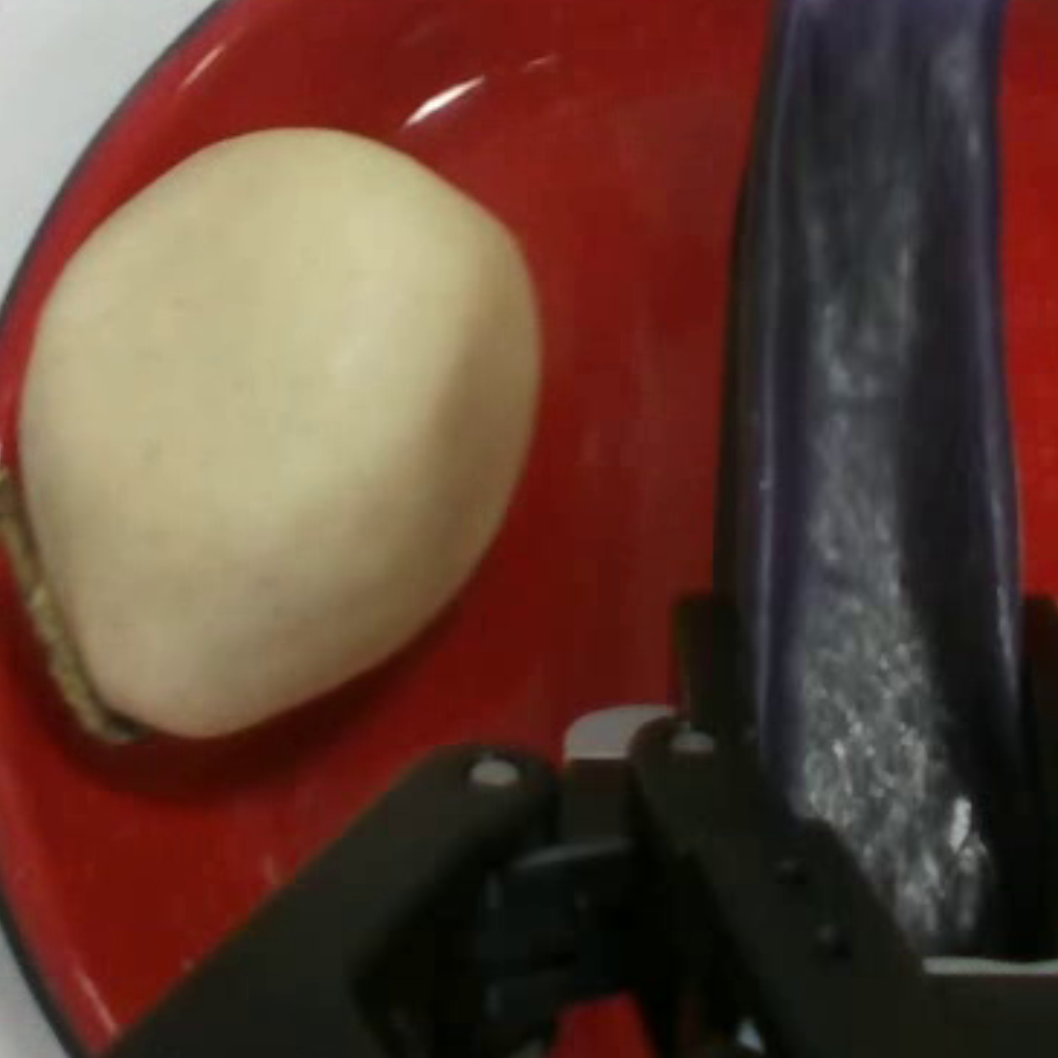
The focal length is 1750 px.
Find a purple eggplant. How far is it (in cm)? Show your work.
Pixel: (876, 256)
Opposite edges: (730, 321), (1000, 314)
Apparent span = √((1000 - 730)² + (321 - 314)²) = 270 px
True span ≈ 2.7 cm
Depth = focal length · true span / apparent span = 1750 · 2.7 / 270 = 17.5 cm
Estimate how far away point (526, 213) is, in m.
0.299
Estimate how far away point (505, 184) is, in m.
0.301
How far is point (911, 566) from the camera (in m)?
0.167
